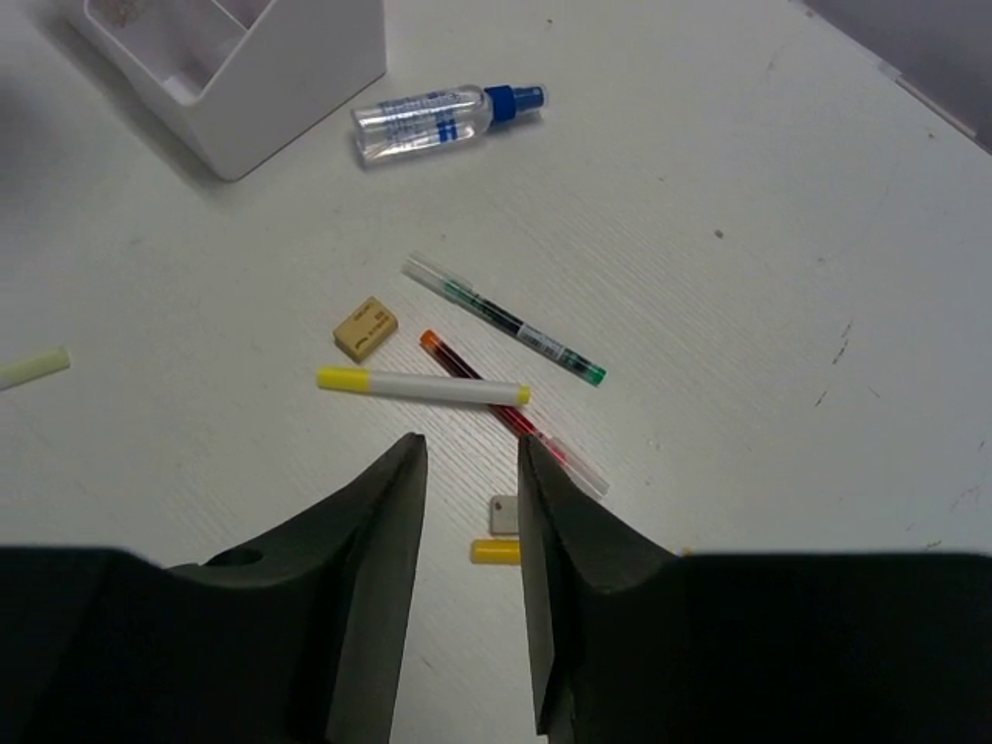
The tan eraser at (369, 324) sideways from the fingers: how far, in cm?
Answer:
left 6.9 centimetres
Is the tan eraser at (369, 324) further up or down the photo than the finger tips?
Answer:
up
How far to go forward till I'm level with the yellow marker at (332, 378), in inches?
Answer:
5.5 inches
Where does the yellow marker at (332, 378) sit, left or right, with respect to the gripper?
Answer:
left
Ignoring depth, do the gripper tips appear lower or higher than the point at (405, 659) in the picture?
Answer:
higher
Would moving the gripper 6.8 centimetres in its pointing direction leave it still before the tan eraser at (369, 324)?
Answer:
yes
